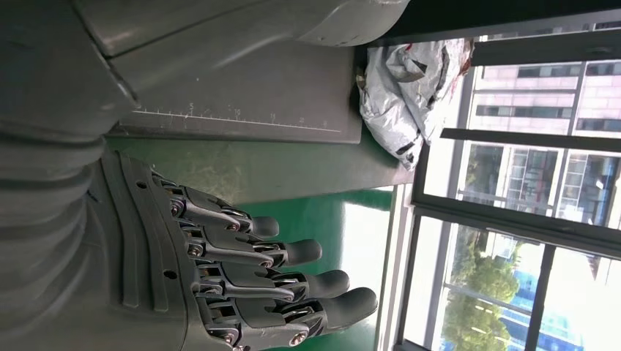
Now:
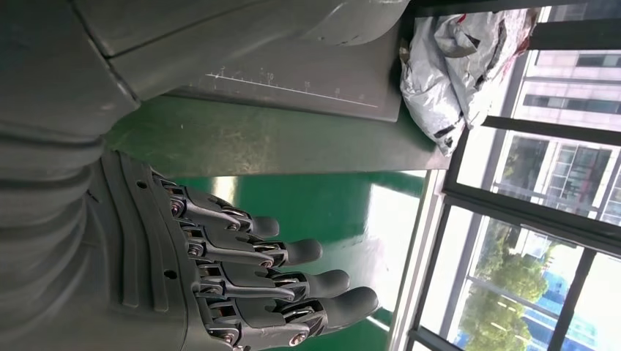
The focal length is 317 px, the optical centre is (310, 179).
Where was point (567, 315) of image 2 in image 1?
[539, 310]
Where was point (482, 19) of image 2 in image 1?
[426, 46]
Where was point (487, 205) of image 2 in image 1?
[454, 212]
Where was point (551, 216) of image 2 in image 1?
[514, 218]
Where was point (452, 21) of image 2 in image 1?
[400, 50]
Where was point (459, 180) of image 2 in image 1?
[426, 191]
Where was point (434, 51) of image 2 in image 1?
[387, 77]
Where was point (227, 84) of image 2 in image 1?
[196, 123]
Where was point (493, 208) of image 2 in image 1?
[460, 214]
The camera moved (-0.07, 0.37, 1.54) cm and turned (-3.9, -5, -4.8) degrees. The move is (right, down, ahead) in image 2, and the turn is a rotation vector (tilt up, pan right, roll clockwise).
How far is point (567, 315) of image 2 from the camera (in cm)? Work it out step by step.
Match in image 1: (539, 310)
Lens distortion: small
Without the rotation = (539, 310) rotated by (3.9, 5, 4.8) degrees = (565, 314)
Parallax in x = 565 - 567 = -2 px, too small to triangulate
Depth ≈ 189.2 cm
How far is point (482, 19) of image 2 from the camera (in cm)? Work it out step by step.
Match in image 1: (426, 46)
Lens distortion: small
Without the rotation = (426, 46) rotated by (3.9, 5, 4.8) degrees = (475, 26)
Parallax in x = 475 - 482 = -7 px, too small to triangulate
Depth ≈ 39.1 cm
